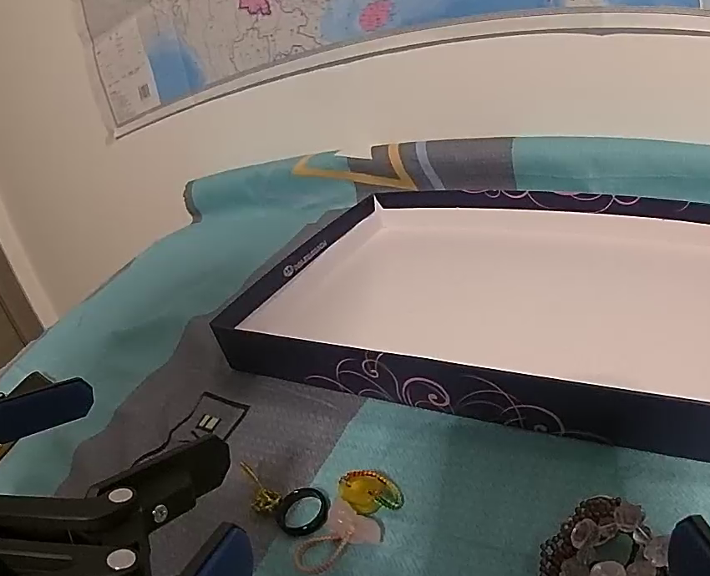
the point at (636, 68) observed depth (cm): 33.4
true distance the point at (139, 195) to the point at (606, 2) (cm): 71.0
the point at (405, 325) depth (cm): 28.4
distant one of the point at (139, 195), the point at (606, 2): point at (139, 195)
the point at (430, 445)/the point at (195, 228) closer to camera: point at (430, 445)
viewer distance to the point at (269, 135) (cm): 57.4
spatial distance the point at (430, 445) to the point at (636, 68) (cm): 33.2
